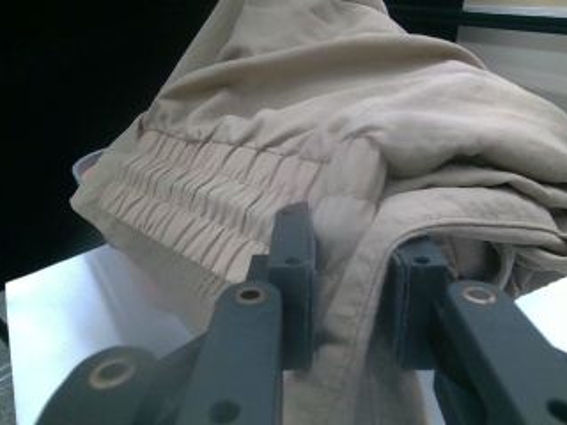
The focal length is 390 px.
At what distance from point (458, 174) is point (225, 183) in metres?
0.11

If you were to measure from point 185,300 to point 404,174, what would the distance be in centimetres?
12.0

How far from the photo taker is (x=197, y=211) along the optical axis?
187 mm

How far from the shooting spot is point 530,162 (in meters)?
0.09

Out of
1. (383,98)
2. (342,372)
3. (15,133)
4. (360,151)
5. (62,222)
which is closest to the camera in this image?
(342,372)

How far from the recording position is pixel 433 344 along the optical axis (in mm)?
77

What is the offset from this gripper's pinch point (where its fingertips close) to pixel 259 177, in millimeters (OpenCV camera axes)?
(-26, -22, 60)

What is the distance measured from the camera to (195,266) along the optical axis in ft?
0.56

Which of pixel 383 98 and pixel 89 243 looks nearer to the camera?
pixel 383 98

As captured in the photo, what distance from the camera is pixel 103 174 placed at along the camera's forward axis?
0.26m

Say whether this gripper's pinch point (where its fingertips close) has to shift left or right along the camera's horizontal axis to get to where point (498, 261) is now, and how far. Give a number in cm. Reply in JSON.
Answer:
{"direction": "right", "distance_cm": 4.4}

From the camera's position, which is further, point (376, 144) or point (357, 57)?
point (357, 57)

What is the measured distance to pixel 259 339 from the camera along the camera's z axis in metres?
0.06

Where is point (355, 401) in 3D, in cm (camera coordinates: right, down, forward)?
(1.5, 3.9, 7.9)

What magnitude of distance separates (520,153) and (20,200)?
121.8cm

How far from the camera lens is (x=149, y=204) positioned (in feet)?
0.71

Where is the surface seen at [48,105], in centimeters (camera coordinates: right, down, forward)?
(-56.7, -26.1, 96.2)

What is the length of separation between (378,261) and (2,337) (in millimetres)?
433

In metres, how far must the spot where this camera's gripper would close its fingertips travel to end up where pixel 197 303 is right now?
0.09

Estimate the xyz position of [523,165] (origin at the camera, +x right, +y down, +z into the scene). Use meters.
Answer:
(0.060, -0.012, 0.092)

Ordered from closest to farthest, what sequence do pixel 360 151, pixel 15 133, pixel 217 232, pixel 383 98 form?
1. pixel 360 151
2. pixel 383 98
3. pixel 217 232
4. pixel 15 133

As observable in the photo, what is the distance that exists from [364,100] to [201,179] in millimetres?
88

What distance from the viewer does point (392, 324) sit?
0.08 m

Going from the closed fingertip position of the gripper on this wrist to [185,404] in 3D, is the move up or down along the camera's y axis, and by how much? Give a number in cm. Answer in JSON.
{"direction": "down", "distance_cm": 1.8}

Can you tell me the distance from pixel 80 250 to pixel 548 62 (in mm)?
1638

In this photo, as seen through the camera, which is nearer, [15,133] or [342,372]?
[342,372]

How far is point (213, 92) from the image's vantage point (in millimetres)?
236
